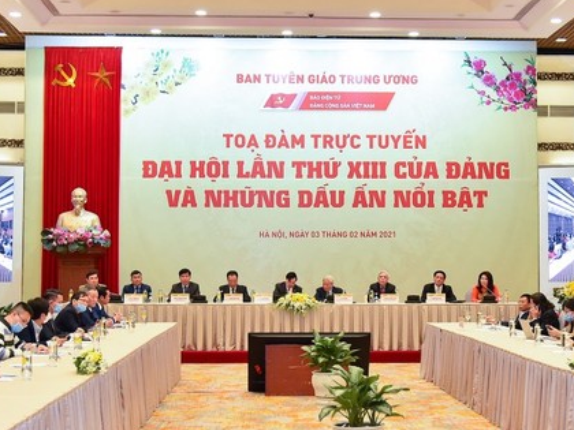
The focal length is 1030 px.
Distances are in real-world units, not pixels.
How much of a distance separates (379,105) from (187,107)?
276 cm

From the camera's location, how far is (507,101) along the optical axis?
48.9 ft

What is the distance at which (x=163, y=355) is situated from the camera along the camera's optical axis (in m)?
9.76

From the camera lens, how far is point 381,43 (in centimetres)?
1491

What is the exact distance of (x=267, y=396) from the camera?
33.0ft

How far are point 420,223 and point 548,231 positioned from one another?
1.92 m

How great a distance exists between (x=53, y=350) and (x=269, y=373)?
3696 millimetres

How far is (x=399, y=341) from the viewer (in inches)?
509

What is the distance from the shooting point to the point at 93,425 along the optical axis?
5888 mm

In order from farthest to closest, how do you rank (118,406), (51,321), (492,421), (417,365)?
(417,365) → (51,321) → (492,421) → (118,406)

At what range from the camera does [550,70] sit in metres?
16.5

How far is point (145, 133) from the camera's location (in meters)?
14.8

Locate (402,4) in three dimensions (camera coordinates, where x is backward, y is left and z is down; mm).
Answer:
(-13543, -1520, -2770)

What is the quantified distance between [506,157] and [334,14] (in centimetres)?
338

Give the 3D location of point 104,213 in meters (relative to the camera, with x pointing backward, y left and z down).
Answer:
(-14.68, 2.59, -0.02)

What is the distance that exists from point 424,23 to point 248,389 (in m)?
6.08

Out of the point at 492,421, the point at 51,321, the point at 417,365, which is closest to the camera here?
the point at 492,421

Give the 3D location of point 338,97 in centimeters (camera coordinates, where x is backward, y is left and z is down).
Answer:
(-1491, -74, -170)

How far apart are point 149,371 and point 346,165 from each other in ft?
22.4

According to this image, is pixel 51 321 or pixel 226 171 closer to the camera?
pixel 51 321

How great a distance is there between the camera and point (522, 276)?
48.7 feet

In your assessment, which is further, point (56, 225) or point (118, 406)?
point (56, 225)
